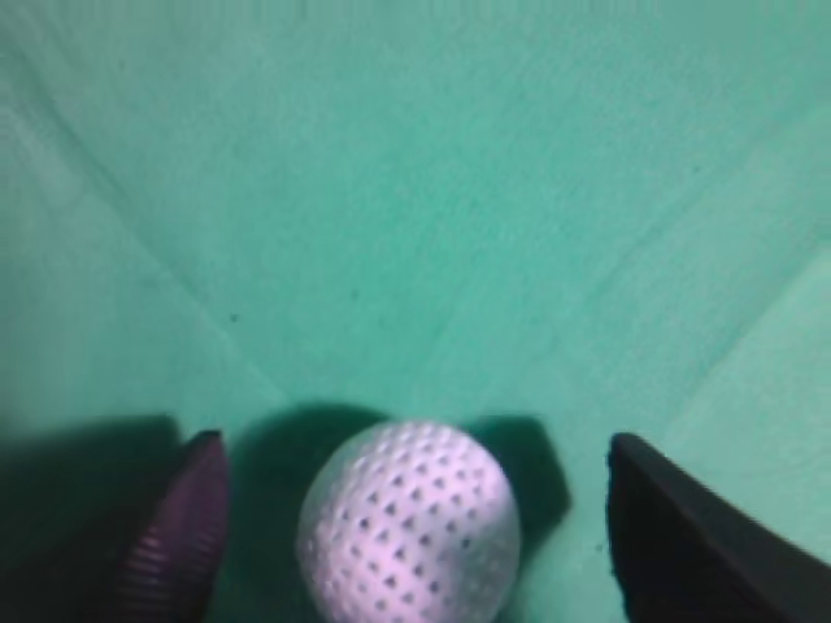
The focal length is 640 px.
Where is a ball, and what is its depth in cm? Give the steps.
Location: (409, 526)
Edges: (299, 521), (518, 521)
Apparent span = 518 − 299 = 219 px
Physical span ≈ 4.1 cm
Depth = focal length × physical span ÷ apparent span = 640 × 4.1 ÷ 219 = 12.0 cm
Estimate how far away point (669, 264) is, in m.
0.159
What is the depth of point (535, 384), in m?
0.154
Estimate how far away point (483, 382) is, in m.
0.154
